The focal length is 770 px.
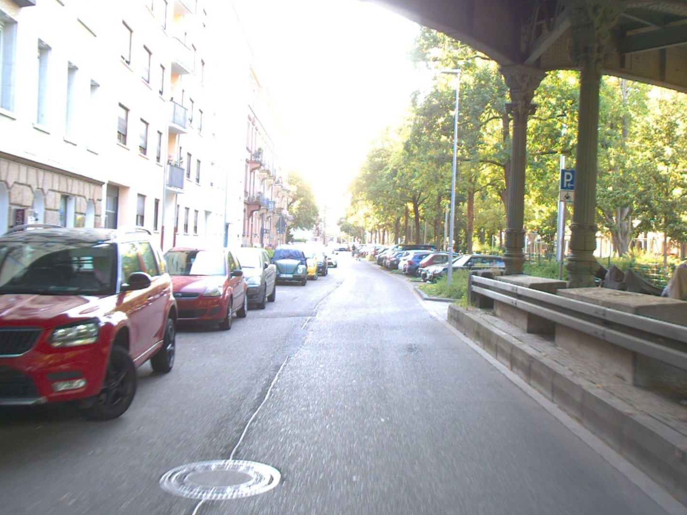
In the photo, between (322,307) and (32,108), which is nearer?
(32,108)

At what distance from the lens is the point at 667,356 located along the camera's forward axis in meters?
6.08

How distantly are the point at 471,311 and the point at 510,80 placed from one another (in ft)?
13.8

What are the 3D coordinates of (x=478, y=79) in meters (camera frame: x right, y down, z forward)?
(4.67, -5.84, 26.46)

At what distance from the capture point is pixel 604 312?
7.57m

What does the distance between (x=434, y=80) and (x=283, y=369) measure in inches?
908

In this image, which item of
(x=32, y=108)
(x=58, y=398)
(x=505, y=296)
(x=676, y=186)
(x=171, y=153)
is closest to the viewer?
(x=58, y=398)

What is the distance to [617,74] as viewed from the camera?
15.9 metres

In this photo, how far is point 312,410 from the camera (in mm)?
7327

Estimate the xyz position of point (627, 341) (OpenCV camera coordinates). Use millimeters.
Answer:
(2565, 718, 6936)

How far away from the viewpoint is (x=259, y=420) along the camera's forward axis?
6.97 metres

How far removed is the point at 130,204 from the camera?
2824cm

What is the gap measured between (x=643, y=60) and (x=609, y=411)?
12378 millimetres

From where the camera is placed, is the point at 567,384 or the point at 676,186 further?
the point at 676,186

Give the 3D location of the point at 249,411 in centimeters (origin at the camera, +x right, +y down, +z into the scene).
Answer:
(-88, 137, 727)

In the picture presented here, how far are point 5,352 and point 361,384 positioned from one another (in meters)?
4.02

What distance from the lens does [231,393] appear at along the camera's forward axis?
321 inches

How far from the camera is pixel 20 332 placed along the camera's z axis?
19.9ft

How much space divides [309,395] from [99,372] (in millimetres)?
2440

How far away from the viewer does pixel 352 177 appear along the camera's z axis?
63578mm

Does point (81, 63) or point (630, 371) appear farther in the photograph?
point (81, 63)

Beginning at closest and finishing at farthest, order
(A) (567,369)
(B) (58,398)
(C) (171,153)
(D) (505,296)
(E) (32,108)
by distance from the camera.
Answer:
(B) (58,398), (A) (567,369), (D) (505,296), (E) (32,108), (C) (171,153)

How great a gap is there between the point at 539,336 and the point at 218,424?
18.1 feet
